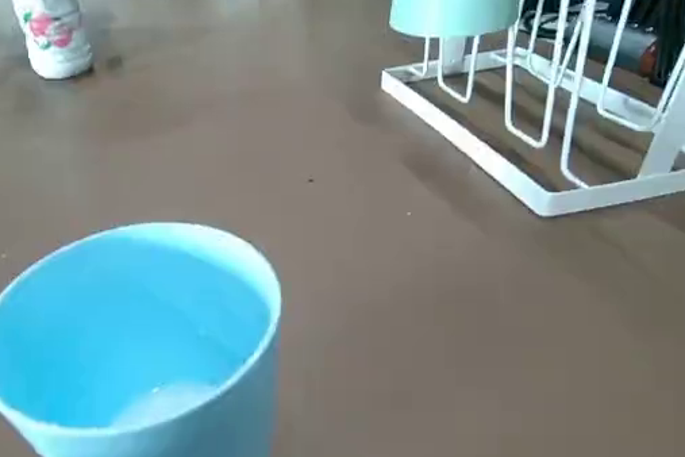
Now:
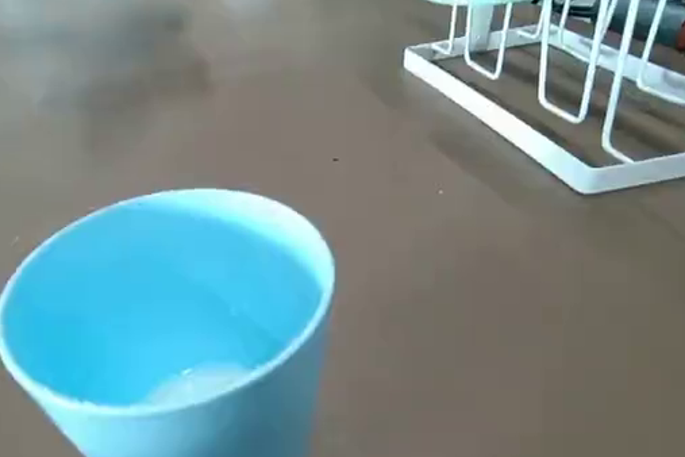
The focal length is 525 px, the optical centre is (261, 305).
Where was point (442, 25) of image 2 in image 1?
[418, 46]
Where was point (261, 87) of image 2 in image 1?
[243, 106]
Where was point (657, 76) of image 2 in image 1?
[617, 102]
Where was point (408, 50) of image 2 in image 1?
[385, 72]
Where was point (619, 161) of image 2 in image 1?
[575, 186]
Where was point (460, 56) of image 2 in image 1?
[433, 78]
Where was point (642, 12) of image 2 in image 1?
[606, 38]
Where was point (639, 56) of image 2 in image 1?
[600, 81]
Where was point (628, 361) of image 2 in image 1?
[574, 377]
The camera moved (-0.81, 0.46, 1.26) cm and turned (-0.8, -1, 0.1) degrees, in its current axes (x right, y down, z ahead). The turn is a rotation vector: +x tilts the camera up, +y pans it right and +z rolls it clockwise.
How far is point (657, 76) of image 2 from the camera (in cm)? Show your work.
In image 1: (617, 102)
Lens distortion: small
With the camera's turn undone = (617, 102) rotated by (0.8, 1, -0.1) degrees = (632, 90)
Disparity in x = 632 - 657 = -25 px
Pixels from centre = 632 - 261 = 371 px
Depth = (focal length * move right - pixels from centre * move ahead) / disparity = (525 * (-0.81) - 371 * 1.26) / (-25) = (-425.25 - 467.46) / (-25) = -892.71 / (-25) = 35.7 cm
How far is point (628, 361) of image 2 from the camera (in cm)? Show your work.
In image 1: (574, 377)
Lens distortion: small
With the camera's turn undone = (574, 377) rotated by (0.8, 1, -0.1) degrees = (586, 370)
Disparity in x = 586 - 628 = -42 px
Pixels from centre = 586 - 261 = 325 px
Depth = (focal length * move right - pixels from centre * move ahead) / disparity = (525 * (-0.81) - 325 * 1.26) / (-42) = (-425.25 - 409.5) / (-42) = -834.75 / (-42) = 19.9 cm
